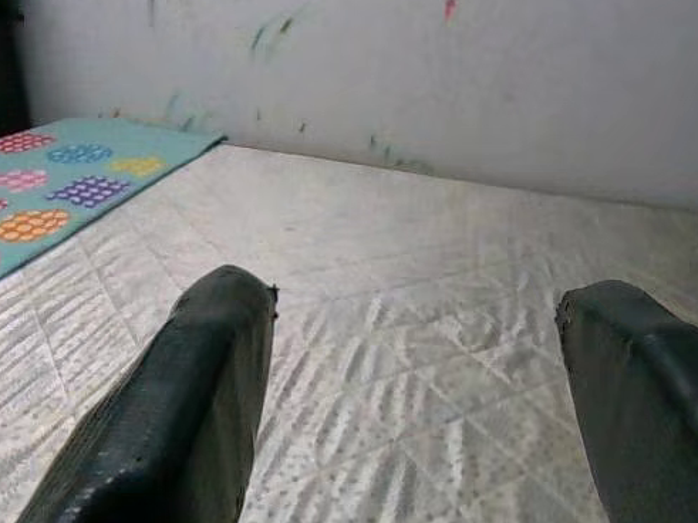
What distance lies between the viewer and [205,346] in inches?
2.77

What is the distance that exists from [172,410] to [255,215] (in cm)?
108.7

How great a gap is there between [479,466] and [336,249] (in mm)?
509

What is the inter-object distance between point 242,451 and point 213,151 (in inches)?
56.79

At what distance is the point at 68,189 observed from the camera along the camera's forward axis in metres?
1.160

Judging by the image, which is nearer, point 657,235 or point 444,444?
point 444,444

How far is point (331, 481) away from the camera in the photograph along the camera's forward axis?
56.8 cm

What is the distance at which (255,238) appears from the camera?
1040 millimetres

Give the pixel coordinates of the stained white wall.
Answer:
(485,34)

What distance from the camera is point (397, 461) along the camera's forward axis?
59.6 centimetres

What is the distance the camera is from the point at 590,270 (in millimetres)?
1016

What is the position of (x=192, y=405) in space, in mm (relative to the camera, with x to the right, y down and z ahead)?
(-17, 15, 62)

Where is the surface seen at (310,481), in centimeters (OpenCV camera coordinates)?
(-3.8, 21.5, 56.7)

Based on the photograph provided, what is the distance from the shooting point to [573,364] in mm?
100

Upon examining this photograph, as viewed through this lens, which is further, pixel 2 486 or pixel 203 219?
pixel 203 219

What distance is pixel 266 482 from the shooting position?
0.561 meters

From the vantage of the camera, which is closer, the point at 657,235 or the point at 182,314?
the point at 182,314

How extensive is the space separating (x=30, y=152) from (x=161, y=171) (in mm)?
304
